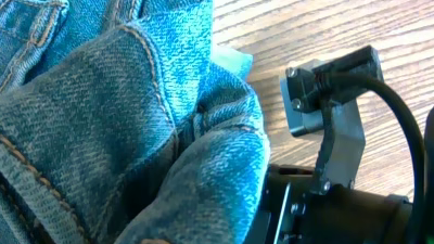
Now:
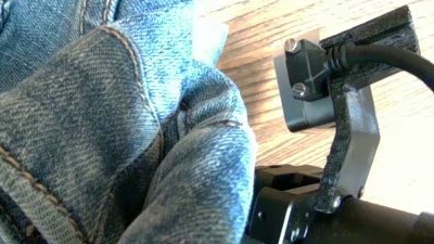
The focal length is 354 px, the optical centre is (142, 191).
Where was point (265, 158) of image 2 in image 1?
[278, 160]
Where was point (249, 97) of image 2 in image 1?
[265, 106]
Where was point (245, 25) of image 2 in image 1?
[266, 47]
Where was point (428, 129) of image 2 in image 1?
hidden
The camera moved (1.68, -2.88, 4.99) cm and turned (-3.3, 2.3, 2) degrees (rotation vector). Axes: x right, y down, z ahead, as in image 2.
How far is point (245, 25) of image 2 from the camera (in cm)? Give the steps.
In image 1: (266, 47)
Lens distortion: small
Without the rotation = (266, 47) rotated by (3.3, -2.3, -2) degrees = (248, 21)
Parallax in y = 21 - 25 = -4 px, too small to triangulate
Depth by eye ≈ 22.0 cm
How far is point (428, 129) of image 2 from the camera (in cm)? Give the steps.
In image 1: hidden, so can't triangulate
Depth by eye ≈ 31.2 cm
